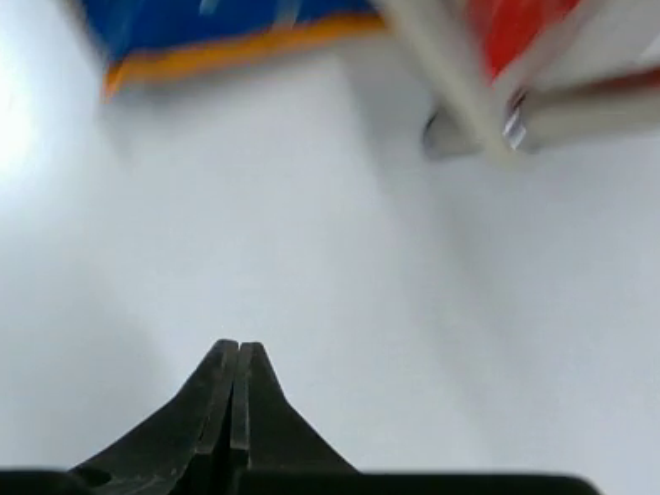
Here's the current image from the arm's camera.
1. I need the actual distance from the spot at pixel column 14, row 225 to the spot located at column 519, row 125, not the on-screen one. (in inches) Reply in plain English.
My estimate is 9in.
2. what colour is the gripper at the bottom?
the gripper is black.
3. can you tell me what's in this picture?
a black gripper points over a plain whitish surface, with a blurry blue thing with an orange edge at the top left and a beige frame-like object with some red by it at the top right.
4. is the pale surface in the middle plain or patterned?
plain, with soft shadows
